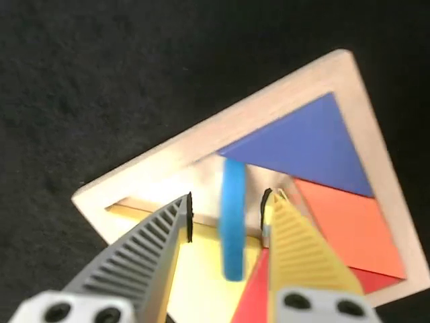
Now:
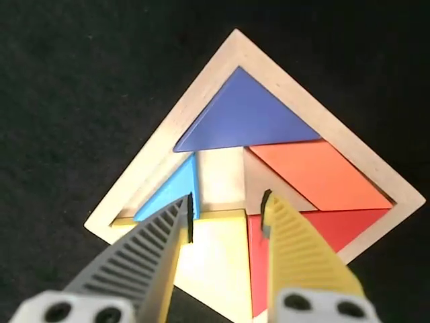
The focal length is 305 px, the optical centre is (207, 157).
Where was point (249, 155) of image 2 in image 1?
[292, 187]
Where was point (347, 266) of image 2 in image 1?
hidden
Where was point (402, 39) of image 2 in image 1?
out of view
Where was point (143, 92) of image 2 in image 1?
[206, 74]
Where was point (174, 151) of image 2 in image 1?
[214, 153]
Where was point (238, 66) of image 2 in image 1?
[331, 91]
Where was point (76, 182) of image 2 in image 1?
[78, 143]
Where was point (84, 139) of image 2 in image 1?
[110, 99]
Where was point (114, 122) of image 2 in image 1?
[156, 94]
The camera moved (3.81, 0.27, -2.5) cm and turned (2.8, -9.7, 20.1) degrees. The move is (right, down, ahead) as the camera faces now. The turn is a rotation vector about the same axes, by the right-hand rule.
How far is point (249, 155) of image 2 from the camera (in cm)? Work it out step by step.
Match in image 1: (292, 187)
Lens distortion: small
Without the rotation = (292, 187) rotated by (-2.8, 9.7, -20.1) degrees = (359, 162)
Disparity in x = 359 − 249 = 110 px
Pixels from centre = 359 − 207 = 152 px
Depth = (focal length × move right − pixels from centre × move ahead) ÷ disparity = (305 × 3.81 − 152 × (-2.5)) ÷ 110 = (1162.05 − (-380)) ÷ 110 = 1542.05 ÷ 110 = 14.0 cm
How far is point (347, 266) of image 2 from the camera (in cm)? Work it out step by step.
Match in image 1: hidden, so can't triangulate
Depth ≈ 16.7 cm
